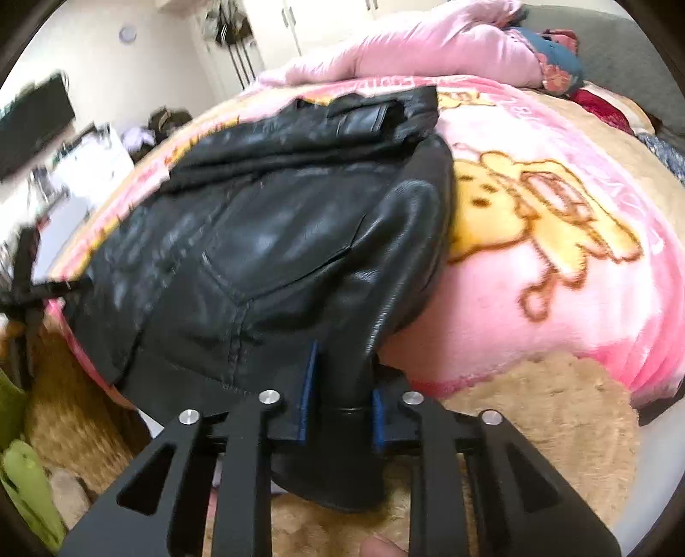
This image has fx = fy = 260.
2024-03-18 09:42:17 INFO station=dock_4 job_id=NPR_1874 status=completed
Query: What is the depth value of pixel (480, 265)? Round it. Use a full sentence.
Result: As far as I can tell, pixel (480, 265) is 13 cm from the camera.
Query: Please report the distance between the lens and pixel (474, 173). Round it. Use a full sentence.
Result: From the viewpoint of this photo, pixel (474, 173) is 20 cm away.
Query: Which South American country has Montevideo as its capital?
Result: Uruguay
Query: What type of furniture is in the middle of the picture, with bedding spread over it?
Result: A bed
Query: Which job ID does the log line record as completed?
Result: The job ID recorded as completed is NPR_1874.
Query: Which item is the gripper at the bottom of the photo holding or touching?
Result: A black leather-look garment
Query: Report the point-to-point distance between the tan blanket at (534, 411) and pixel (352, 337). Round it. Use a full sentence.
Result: distance from the tan blanket at (534, 411) to pixel (352, 337) is roughly 8 cm
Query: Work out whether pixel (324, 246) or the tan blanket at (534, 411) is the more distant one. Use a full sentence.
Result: Comparing how far pixel (324, 246) and the tan blanket at (534, 411) are from the camera, the farther is pixel (324, 246).
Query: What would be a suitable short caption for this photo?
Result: Robot gripper handling dark clothing in a bedroom
